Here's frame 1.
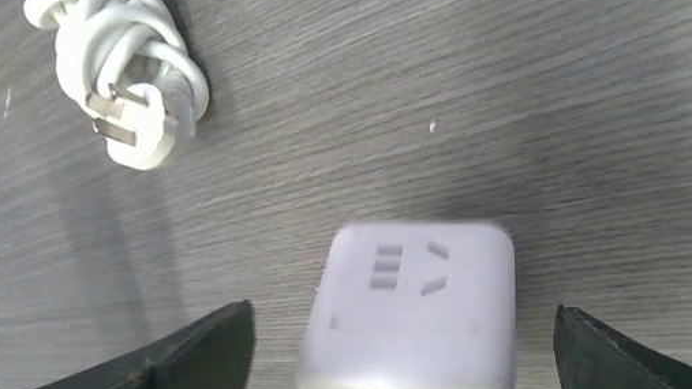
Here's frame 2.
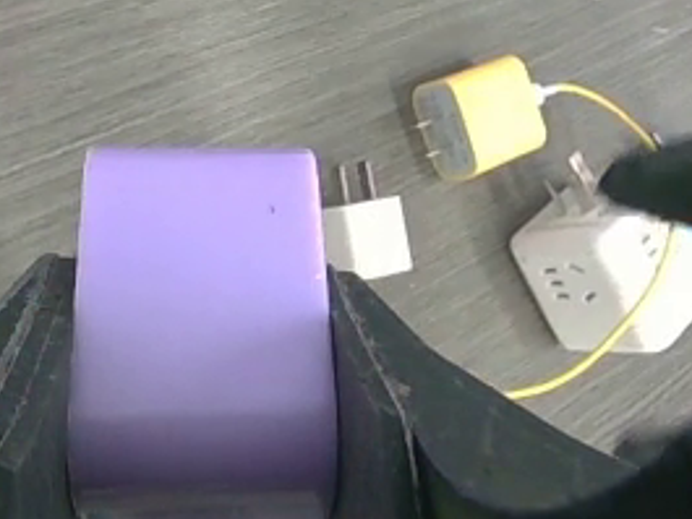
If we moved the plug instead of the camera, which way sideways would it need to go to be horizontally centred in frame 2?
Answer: left
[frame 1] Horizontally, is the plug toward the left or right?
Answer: left
